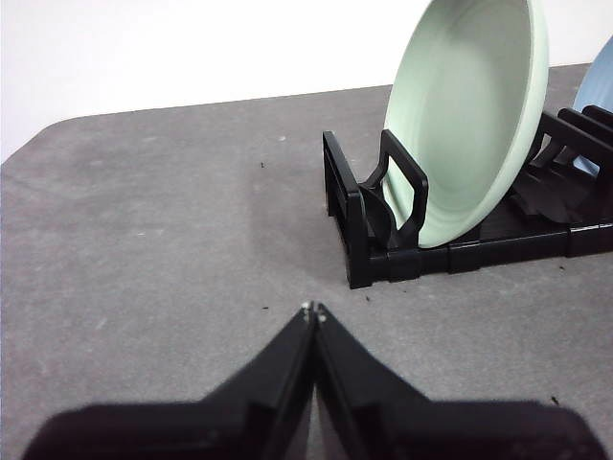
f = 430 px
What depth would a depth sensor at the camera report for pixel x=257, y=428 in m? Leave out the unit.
0.060
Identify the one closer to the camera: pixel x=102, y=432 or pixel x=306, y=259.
pixel x=102, y=432
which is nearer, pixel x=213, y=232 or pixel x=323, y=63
pixel x=213, y=232
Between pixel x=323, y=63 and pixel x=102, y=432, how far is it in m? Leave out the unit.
0.747
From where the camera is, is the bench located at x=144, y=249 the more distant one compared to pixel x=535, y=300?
Yes
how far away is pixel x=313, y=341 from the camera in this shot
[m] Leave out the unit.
0.109
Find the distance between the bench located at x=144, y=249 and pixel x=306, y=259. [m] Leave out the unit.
0.143
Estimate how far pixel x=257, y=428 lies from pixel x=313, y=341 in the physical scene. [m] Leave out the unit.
0.049
